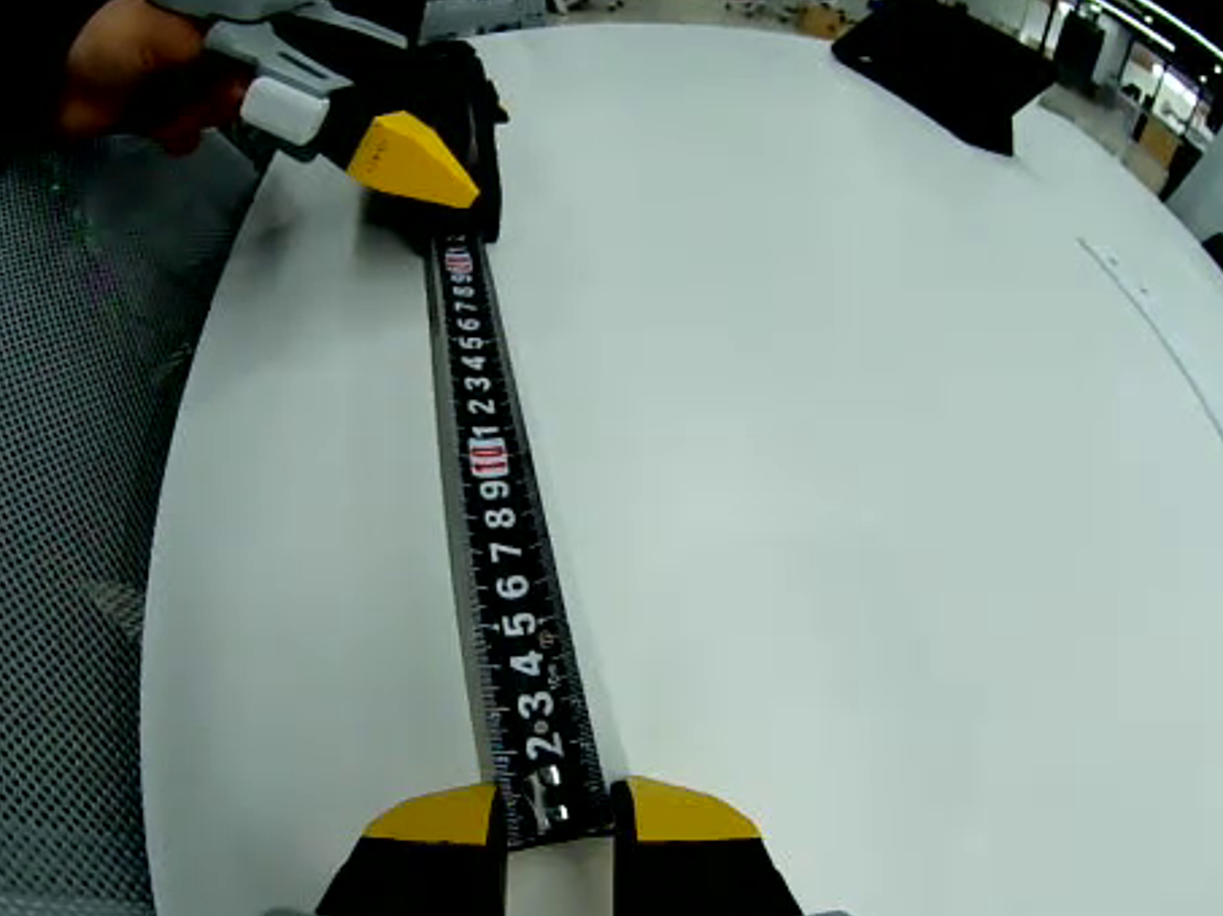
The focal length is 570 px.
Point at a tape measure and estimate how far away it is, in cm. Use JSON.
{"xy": [530, 698], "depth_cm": 11.9}
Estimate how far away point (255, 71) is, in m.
0.150
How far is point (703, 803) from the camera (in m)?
0.092
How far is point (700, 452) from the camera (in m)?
0.165
